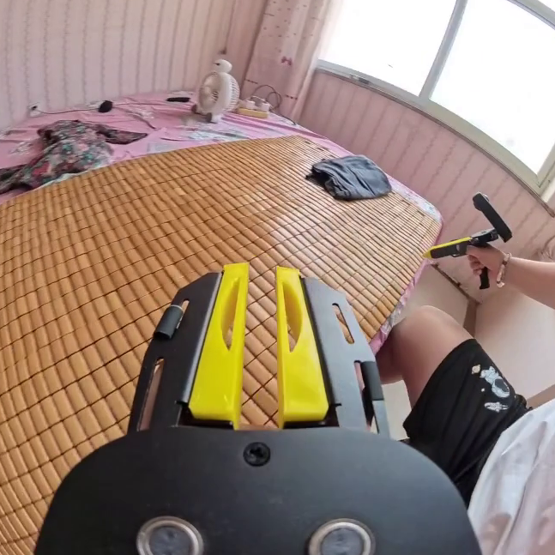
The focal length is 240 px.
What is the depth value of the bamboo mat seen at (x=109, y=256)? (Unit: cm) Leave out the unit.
43.9

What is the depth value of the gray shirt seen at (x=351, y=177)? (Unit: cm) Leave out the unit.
90.4

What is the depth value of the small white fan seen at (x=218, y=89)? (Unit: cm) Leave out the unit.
101.1

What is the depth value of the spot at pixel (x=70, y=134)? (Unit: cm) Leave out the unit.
59.4

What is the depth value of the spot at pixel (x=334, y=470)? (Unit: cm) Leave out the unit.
4.5

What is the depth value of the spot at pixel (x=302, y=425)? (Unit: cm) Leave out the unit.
6.3

